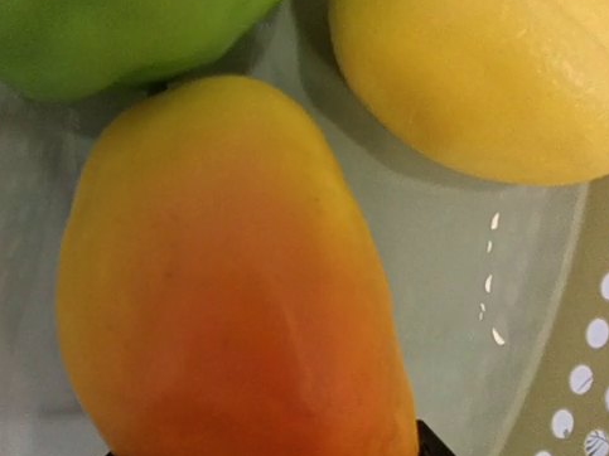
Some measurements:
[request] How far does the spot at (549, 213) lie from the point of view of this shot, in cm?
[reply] around 12.3 cm
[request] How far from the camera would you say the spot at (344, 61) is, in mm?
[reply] around 83 mm
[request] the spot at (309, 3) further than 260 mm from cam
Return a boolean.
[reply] false
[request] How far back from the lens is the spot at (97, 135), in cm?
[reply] around 9.6 cm
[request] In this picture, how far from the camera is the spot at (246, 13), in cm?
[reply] around 6.2 cm
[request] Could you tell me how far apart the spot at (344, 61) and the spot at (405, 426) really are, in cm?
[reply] around 7.1 cm
